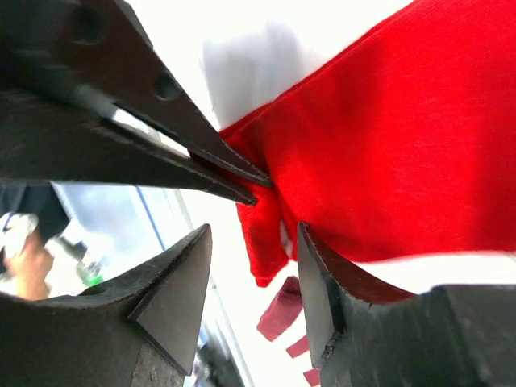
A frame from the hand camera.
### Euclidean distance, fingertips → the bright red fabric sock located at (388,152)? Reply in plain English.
Straight-line range from the fingertips to the bright red fabric sock located at (388,152): 6.9 cm.

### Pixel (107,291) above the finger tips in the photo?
No.

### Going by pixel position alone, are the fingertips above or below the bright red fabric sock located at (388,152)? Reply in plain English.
In the picture, the fingertips are below the bright red fabric sock located at (388,152).

